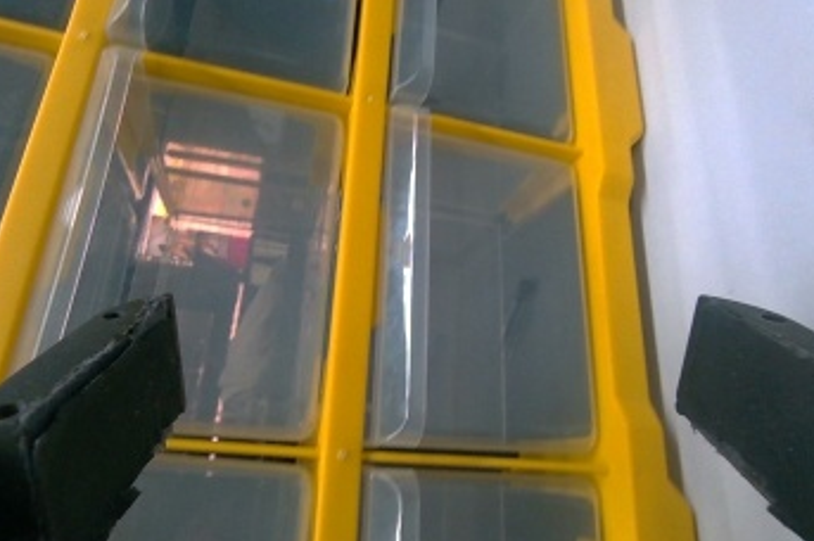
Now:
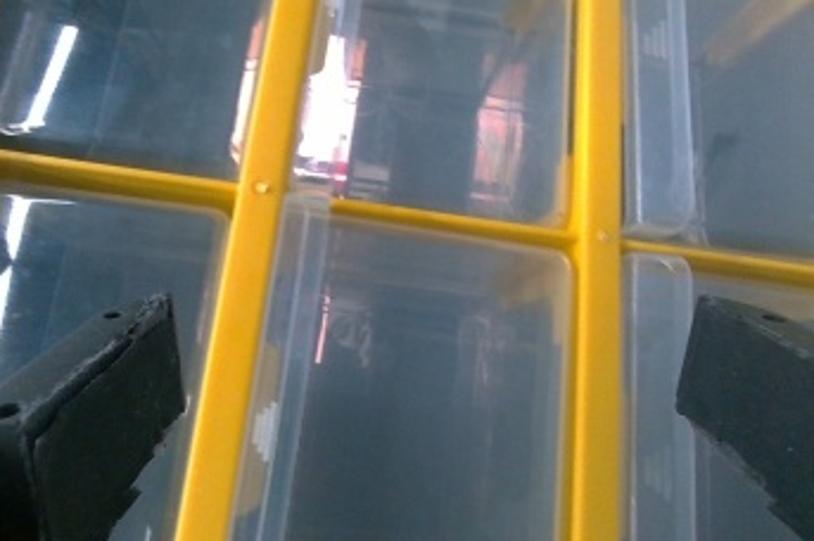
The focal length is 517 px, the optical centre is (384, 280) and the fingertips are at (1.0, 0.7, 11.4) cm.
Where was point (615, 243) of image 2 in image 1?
[356, 457]
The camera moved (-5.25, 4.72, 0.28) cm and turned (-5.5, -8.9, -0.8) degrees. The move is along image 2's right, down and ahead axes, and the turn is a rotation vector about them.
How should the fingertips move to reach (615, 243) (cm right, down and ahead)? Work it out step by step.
Same point in image 1: (356, 457)
Lens distortion: small
Corrected for the turn = (356, 457) rotated by (5.5, 8.9, 0.8) degrees = (434, 404)
Disparity in x = 434 - 615 = -181 px
Pixels from centre = 434 - 384 = 50 px
Depth = (focal length * move right - pixels from centre * move ahead) / disparity = (517 * (-5.25) - 50 * 0.28) / (-181) = (-2714.25 - 14) / (-181) = -2728.25 / (-181) = 15.1 cm
Right of the camera = (x - centre x) * depth / focal length = (615 - 384) * 15.1 / 517 = 6.7 cm
Down from the camera = (y - centre y) * depth / focal length = (243 - 280) * 15.1 / 517 = -1.1 cm
From the fingertips = (right, down, depth) - fingertips = (6.7, -1.1, 15.1) - (1.0, 0.7, 11.4) = (5.7, -1.8, 3.7) cm
Would closing now pinch that exact spot? no
